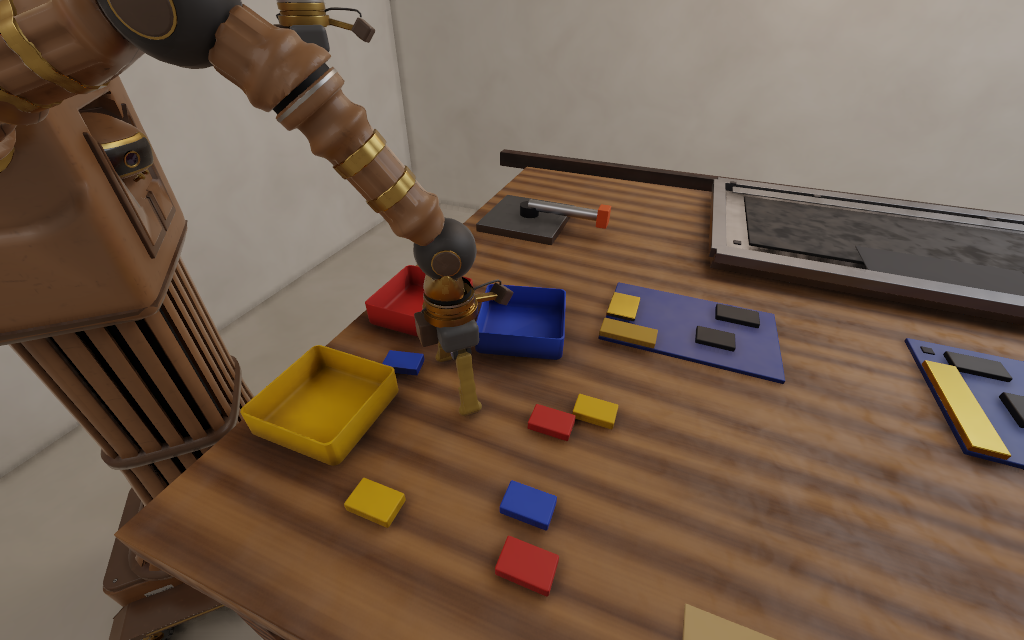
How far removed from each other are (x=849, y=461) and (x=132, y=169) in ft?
3.407

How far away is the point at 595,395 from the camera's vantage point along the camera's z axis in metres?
0.616

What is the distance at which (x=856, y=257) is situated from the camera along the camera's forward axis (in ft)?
2.873

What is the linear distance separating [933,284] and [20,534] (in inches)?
90.60

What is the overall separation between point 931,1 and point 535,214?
6.668 ft

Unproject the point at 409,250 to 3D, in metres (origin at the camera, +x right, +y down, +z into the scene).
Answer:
(-0.612, -0.415, 2.552)

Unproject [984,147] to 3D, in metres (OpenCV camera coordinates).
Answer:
(2.101, -0.767, 1.900)

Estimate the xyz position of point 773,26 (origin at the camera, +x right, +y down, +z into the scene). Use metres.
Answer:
(1.179, -1.323, 1.926)

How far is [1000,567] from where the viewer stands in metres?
0.436

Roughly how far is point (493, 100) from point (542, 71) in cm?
34.4

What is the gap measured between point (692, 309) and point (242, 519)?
73.1 centimetres

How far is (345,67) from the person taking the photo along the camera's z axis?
226.9 centimetres

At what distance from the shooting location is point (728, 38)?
2.007 m

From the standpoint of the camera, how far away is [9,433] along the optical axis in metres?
1.344

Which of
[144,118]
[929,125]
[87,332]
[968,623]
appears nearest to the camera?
[968,623]

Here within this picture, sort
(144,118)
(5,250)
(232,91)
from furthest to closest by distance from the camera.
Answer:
(232,91) > (144,118) > (5,250)

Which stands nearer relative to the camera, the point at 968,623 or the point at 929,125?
the point at 968,623

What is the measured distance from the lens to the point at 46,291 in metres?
0.553

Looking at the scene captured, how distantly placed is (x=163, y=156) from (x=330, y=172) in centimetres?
84.9

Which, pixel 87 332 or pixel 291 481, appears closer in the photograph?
pixel 291 481

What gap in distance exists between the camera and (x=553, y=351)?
65.9 cm

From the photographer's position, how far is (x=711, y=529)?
463 millimetres

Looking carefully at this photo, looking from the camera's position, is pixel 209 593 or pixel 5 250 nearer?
pixel 209 593
